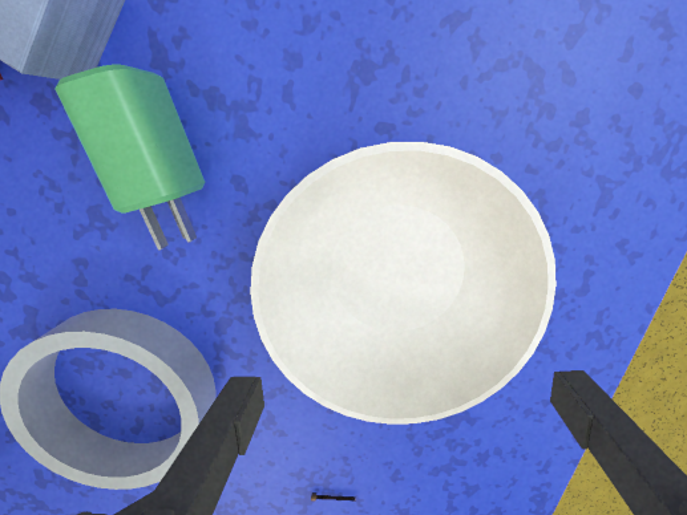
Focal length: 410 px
**8 centimetres — is the surface at (618, 94) closer than that to the camera? Answer yes or no.**
no

**What distance separates the bowl located at (403, 283) from the camera (centimetres)?**
19.6 centimetres

**What's the range from the camera to the bolt located at (330, 498) (centimetres)?**
24.1 centimetres

